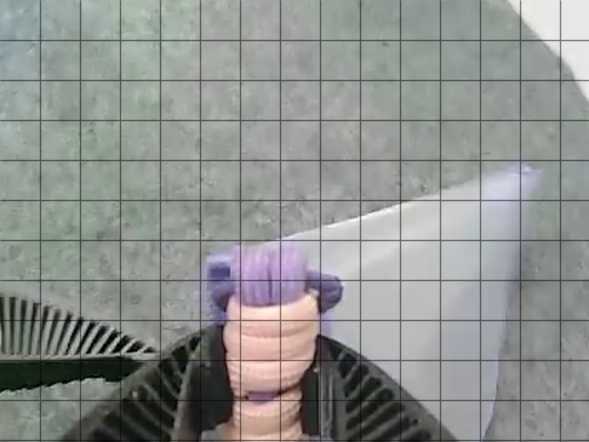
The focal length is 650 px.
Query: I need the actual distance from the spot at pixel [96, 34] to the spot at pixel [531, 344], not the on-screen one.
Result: about 30 cm
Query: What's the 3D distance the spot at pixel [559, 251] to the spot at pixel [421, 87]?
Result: about 14 cm
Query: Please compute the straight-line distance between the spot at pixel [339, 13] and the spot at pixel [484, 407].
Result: about 27 cm
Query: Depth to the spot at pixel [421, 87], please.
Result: about 43 cm
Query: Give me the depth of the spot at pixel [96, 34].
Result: about 38 cm
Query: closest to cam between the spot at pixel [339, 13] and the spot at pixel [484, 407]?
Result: the spot at pixel [484, 407]
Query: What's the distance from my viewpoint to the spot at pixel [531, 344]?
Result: about 36 cm
